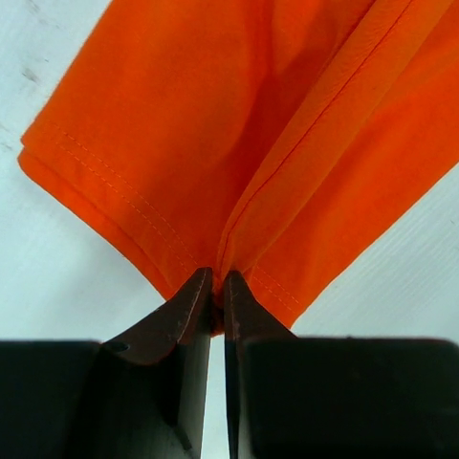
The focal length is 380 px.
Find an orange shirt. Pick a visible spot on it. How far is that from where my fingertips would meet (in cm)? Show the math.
Where the fingertips would meet: at (219, 278), depth: about 14.9 cm
Orange shirt: at (252, 138), depth: about 18.6 cm
Ahead = object depth - fingertip depth = 18.6 - 14.9 = 3.7 cm
Right of the fingertips: about 1.5 cm
Down from the fingertips: about -6.5 cm
Straight-line distance = sqrt(ahead^2 + right^2 + down^2) = sqrt(3.7^2 + 1.5^2 + (-6.5)^2) = 7.6 cm
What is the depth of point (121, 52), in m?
0.168
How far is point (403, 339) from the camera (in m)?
0.034
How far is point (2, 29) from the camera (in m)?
0.168
